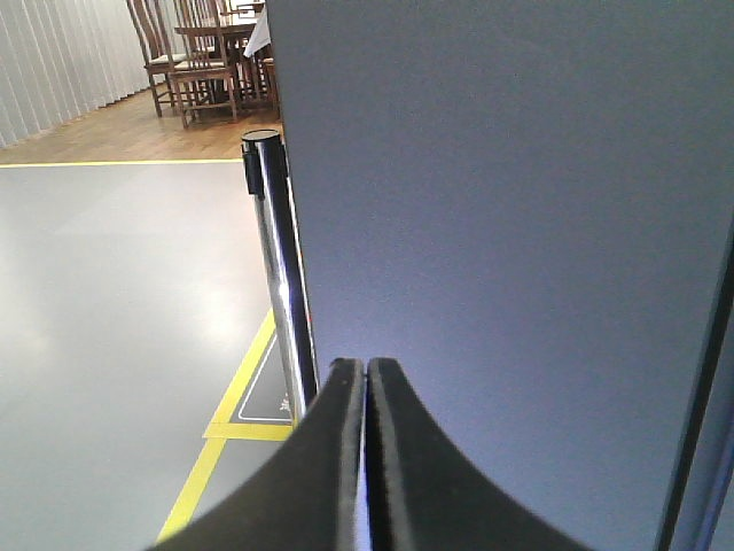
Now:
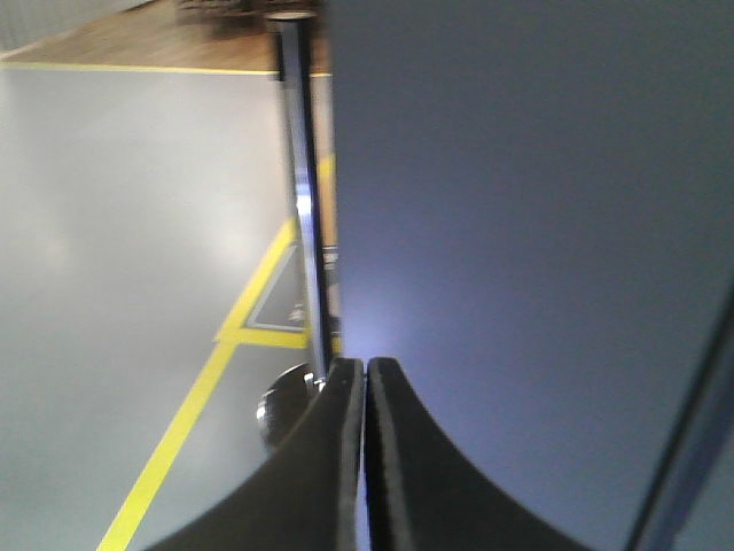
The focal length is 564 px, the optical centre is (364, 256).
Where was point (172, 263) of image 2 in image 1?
[157, 358]
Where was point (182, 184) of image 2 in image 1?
[165, 275]
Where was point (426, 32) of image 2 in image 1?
[384, 175]
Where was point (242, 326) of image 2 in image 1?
[231, 420]
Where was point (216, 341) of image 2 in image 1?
[206, 437]
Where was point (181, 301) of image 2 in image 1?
[168, 398]
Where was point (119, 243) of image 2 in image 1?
[103, 342]
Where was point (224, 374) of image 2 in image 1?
[214, 474]
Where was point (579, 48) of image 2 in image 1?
[520, 182]
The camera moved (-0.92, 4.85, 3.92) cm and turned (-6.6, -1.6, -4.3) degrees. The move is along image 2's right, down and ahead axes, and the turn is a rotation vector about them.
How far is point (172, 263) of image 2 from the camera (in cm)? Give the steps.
Same point in image 1: (157, 358)
Lens distortion: small
With the camera's turn undone = (157, 358) rotated by (6.6, 1.6, 4.3) degrees = (173, 277)
Parallax in y = 277 − 263 = 14 px
Pixels from centre = 277 − 256 = 21 px
Depth = (focal length × move down − pixels from centre × move ahead) ÷ parallax = (564 × 4.85 − 21 × 3.92) ÷ 14 = (2735.4 − 82.32) ÷ 14 = 2653.08 ÷ 14 = 189.5 cm
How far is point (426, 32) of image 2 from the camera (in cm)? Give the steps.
Same point in image 1: (384, 175)
Lens distortion: small
With the camera's turn undone = (384, 175) rotated by (6.6, 1.6, 4.3) degrees = (409, 110)
Parallax in y = 110 − 32 = 78 px
Pixels from centre = 110 − 256 = -146 px
Depth = (focal length × move down − pixels from centre × move ahead) ÷ parallax = (564 × 4.85 − (-146) × 3.92) ÷ 78 = (2735.4 − (-572.32)) ÷ 78 = 3307.72 ÷ 78 = 42.4 cm
